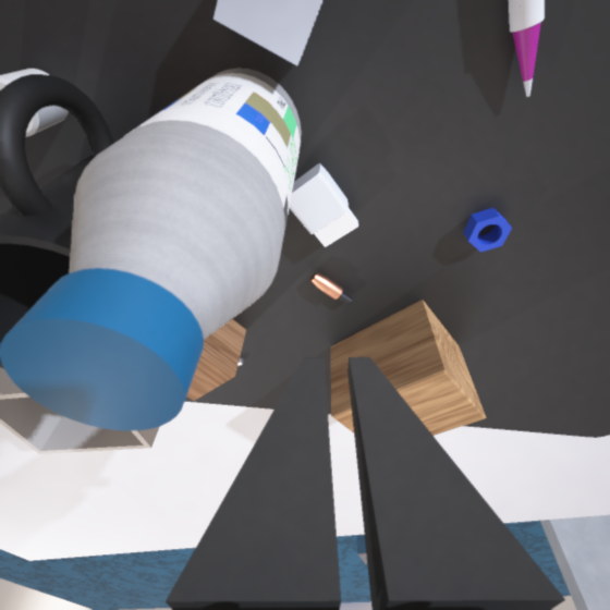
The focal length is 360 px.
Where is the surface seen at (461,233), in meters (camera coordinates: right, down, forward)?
(0.090, -0.041, 0.209)

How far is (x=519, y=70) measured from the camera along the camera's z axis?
0.519 ft

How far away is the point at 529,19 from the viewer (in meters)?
0.138

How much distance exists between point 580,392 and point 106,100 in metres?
0.380

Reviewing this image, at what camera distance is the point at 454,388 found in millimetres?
203

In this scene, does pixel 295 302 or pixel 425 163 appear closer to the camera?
pixel 425 163

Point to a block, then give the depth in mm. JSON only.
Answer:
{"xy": [411, 369], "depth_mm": 210}

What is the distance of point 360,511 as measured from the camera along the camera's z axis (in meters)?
0.468

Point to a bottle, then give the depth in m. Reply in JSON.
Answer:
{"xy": [172, 233], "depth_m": 0.072}

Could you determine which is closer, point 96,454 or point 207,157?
point 207,157

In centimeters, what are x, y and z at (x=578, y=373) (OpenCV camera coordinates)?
(21.1, 5.2, 28.1)

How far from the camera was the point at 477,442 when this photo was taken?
0.352 meters

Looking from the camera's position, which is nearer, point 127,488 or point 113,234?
point 113,234

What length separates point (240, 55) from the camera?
0.522 ft

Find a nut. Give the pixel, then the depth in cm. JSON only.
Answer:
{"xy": [491, 236], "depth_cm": 20.5}

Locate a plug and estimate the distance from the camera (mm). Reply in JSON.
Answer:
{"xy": [321, 206], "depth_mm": 186}

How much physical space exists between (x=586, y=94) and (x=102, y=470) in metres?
0.531

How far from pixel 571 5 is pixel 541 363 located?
0.222 meters

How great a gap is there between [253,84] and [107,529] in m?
0.658

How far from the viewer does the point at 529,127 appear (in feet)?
0.566

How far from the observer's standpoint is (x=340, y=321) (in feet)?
0.845
